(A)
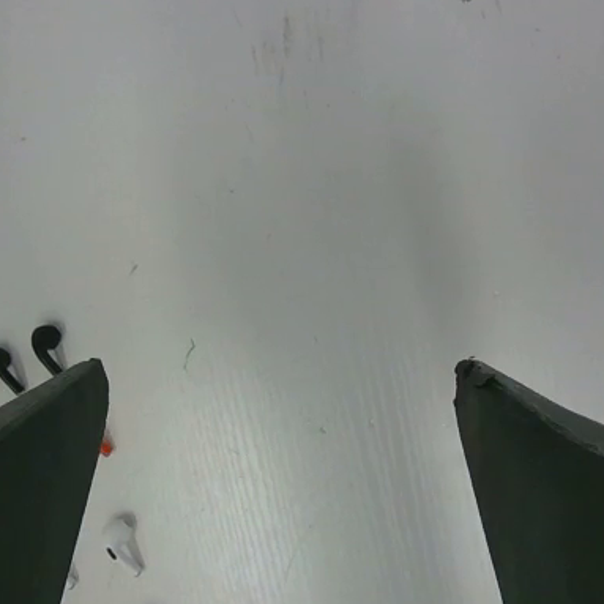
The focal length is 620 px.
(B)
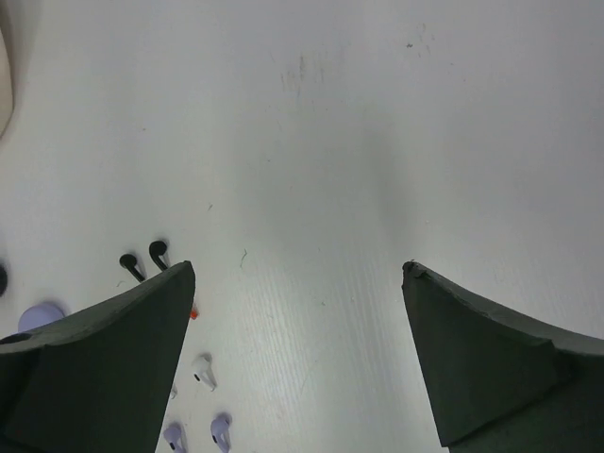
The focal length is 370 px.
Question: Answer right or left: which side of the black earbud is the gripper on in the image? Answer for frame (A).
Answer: right

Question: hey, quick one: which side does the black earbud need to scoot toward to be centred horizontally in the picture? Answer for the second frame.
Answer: right

